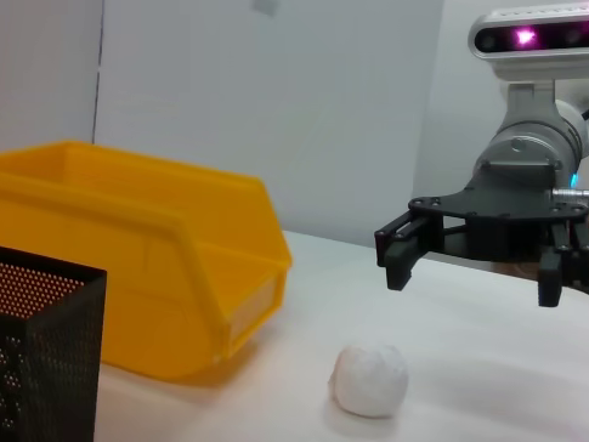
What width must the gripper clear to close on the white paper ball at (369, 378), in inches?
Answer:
~1.9 in
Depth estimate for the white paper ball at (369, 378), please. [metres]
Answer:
~0.478 m
